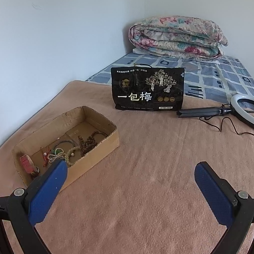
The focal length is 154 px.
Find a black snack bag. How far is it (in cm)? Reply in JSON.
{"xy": [148, 89], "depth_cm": 49.3}
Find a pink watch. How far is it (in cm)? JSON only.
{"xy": [28, 164], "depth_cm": 28.8}
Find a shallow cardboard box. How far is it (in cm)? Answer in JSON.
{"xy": [101, 144], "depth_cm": 33.4}
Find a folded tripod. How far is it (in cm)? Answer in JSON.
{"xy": [203, 112], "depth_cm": 47.0}
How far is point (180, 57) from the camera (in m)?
1.061
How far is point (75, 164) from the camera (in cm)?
29.1
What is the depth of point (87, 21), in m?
0.708
